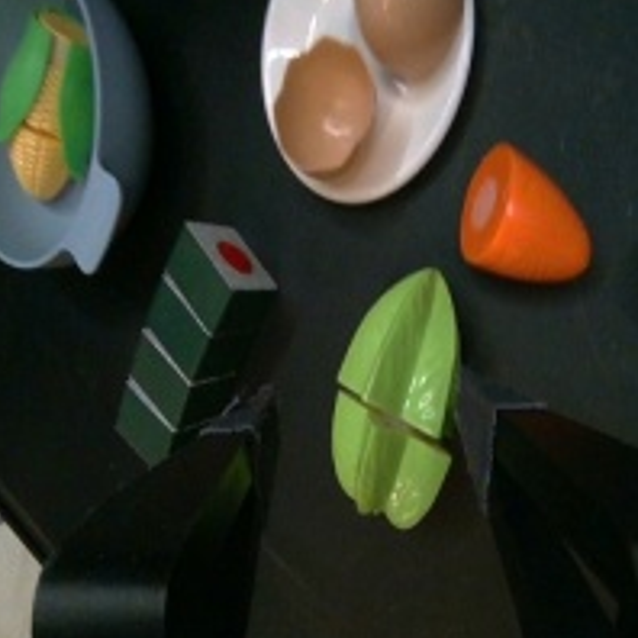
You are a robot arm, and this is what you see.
The photo places pixel <49, 462> at a depth of 0.38 meters.
Of pixel <37, 320> and pixel <4, 240>, nearest the camera position is pixel <4, 240>.
Looking through the camera, pixel <33, 436> is about 0.39 meters away.
Looking through the camera, pixel <571, 14> is about 0.20 meters away.
The range from the camera to pixel <600, 85> is 0.20 meters.
Along the camera's viewing axis, pixel <468, 111> is 0.22 meters out.
